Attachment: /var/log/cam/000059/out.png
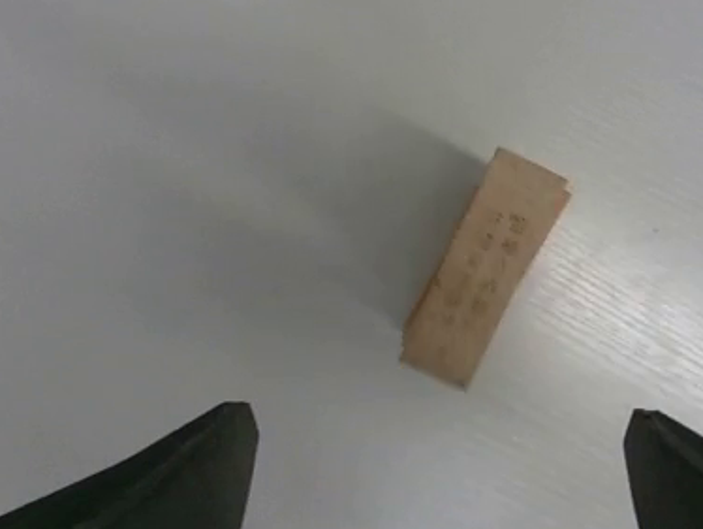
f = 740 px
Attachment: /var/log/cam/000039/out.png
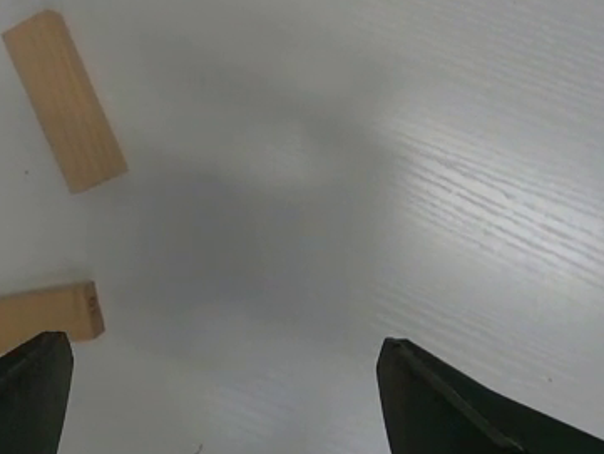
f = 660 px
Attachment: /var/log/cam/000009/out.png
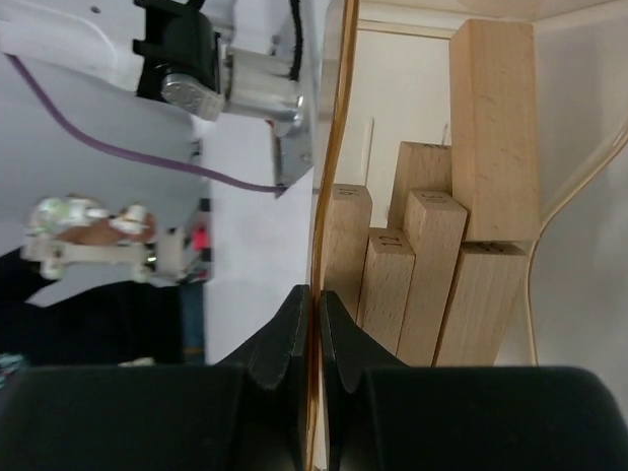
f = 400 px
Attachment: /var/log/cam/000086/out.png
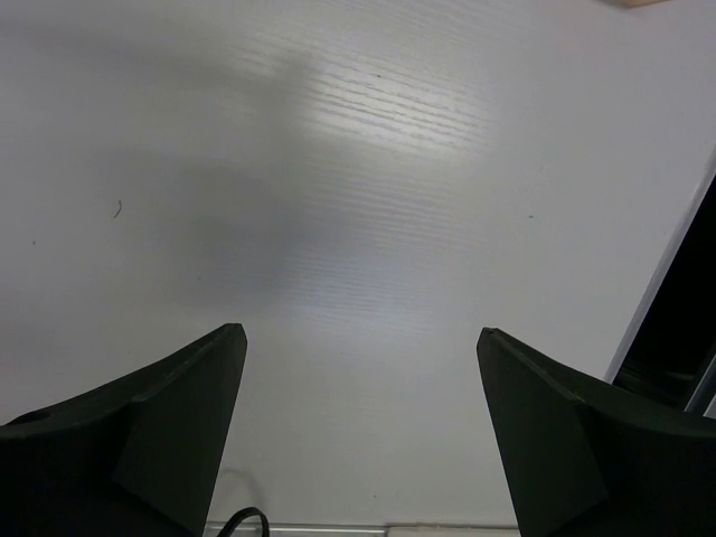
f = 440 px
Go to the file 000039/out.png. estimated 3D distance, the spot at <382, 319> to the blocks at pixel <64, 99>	16.7 centimetres.
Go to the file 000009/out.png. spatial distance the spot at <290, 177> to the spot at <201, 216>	57.3 centimetres.
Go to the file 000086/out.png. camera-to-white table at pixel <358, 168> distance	25.6 centimetres.
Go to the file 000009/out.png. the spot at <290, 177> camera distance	44.9 centimetres.
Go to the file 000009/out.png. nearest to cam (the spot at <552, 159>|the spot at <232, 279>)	The spot at <552, 159>.
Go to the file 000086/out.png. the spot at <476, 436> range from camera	35.1 centimetres.
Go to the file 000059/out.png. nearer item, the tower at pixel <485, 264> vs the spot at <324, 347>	The tower at pixel <485, 264>.
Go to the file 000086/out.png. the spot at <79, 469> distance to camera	6.4 centimetres.
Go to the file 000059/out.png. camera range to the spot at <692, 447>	10.8 centimetres.
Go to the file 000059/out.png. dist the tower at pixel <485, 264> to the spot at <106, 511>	19.2 centimetres.
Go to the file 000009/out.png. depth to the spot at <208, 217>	89.1 centimetres.
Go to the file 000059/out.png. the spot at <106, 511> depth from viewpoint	9.3 centimetres.
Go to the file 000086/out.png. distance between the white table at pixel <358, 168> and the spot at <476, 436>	23.3 centimetres.
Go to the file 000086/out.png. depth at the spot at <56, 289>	25.2 centimetres.
